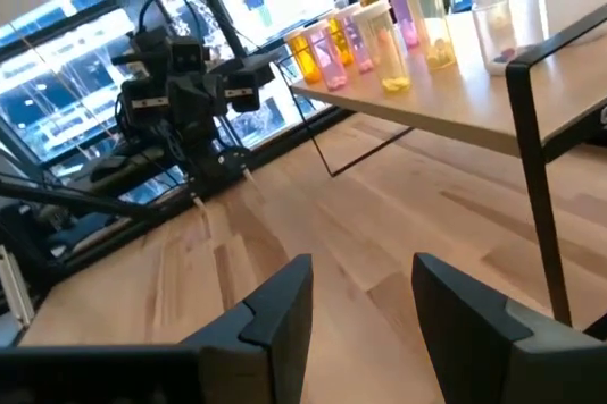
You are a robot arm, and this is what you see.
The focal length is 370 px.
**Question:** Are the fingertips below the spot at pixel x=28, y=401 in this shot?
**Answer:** no

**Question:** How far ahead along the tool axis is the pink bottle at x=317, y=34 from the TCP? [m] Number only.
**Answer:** 0.333

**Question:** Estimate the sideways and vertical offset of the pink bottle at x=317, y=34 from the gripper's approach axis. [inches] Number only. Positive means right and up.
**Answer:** [-1.1, 3.5]

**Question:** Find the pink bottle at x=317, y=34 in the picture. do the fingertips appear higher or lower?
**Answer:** lower

